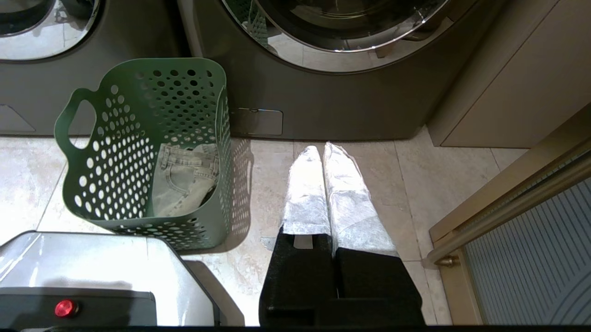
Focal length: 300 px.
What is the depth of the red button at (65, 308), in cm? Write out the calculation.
Actual size ~ 3.2 cm
Endpoints: (55, 308), (77, 308)
Size in pixels = 77 - 55 = 22 px
Distance from the camera = focal length * actual size / size in pixels = 300 * 3.2 / 22 = 43.6 cm
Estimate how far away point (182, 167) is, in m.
0.768
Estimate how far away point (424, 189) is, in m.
0.906
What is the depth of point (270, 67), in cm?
71.1
